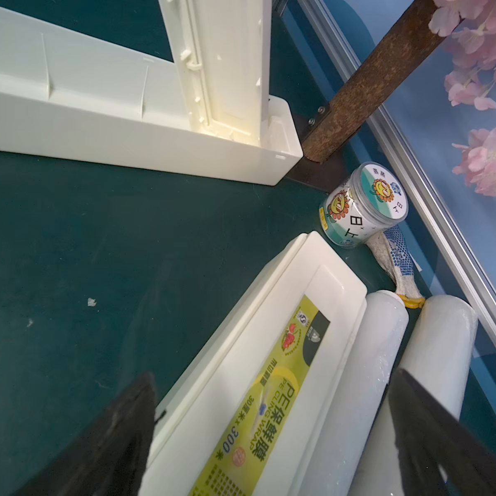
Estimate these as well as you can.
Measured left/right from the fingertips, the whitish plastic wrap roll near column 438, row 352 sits 0.208 m to the right.
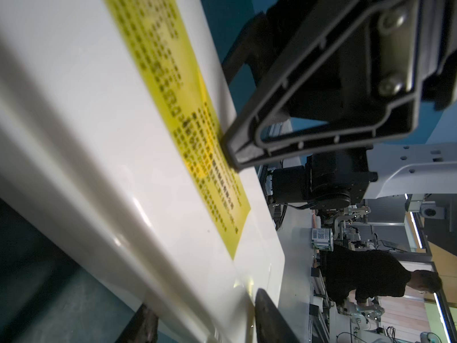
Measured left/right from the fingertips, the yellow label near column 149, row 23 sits 0.016 m to the left.
